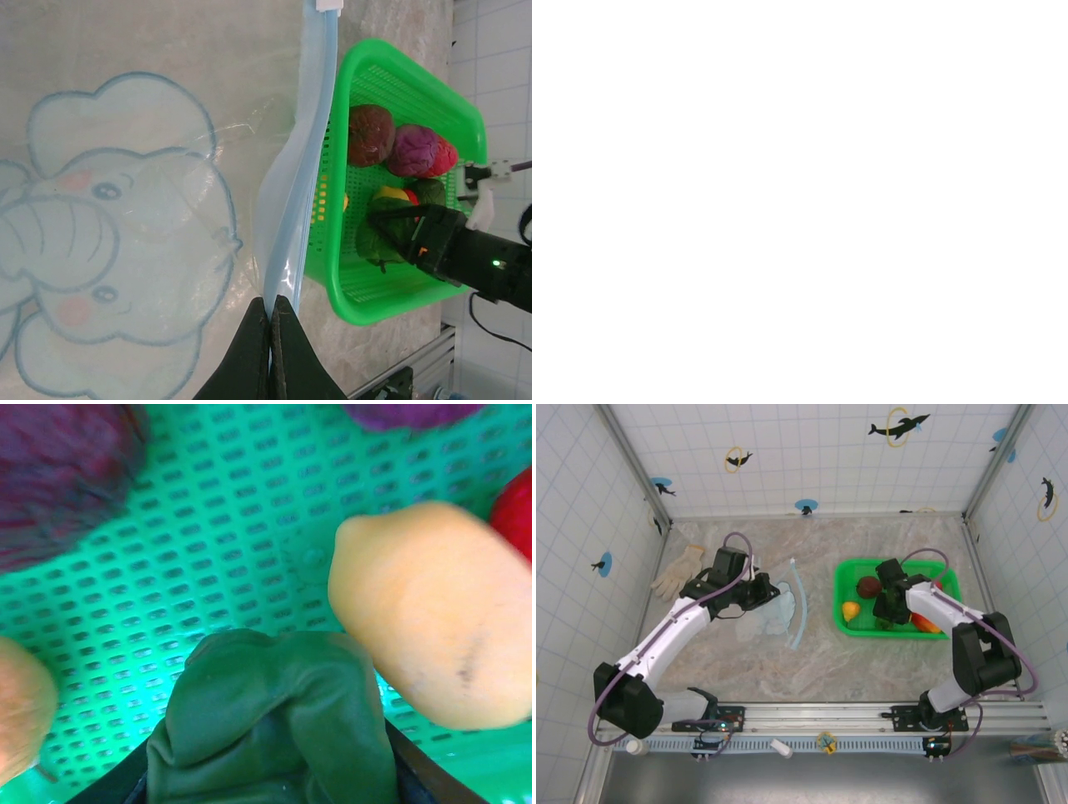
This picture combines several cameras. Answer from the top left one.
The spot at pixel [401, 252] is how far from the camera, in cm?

35.8cm

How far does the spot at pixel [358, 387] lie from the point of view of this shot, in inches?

18.7in

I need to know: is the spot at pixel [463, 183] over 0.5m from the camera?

no

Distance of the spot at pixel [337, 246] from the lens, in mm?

278mm

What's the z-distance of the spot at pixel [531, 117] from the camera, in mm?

616mm

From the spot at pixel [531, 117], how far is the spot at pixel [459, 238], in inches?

18.7in

